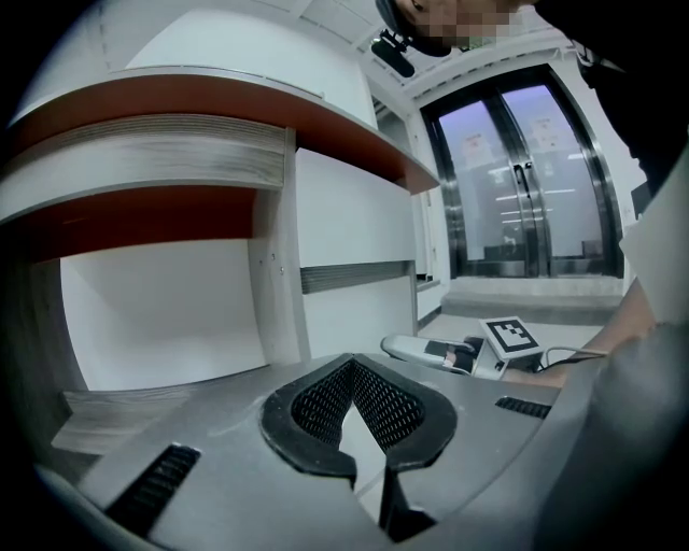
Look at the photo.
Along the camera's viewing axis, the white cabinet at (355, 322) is 19 cm out.
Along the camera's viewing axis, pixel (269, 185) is 13 cm out.
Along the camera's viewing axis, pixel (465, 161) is 140 cm out.
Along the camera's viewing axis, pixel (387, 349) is 19 cm out.
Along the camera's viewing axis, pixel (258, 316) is 31 cm out.
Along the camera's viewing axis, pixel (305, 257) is 14 cm out.
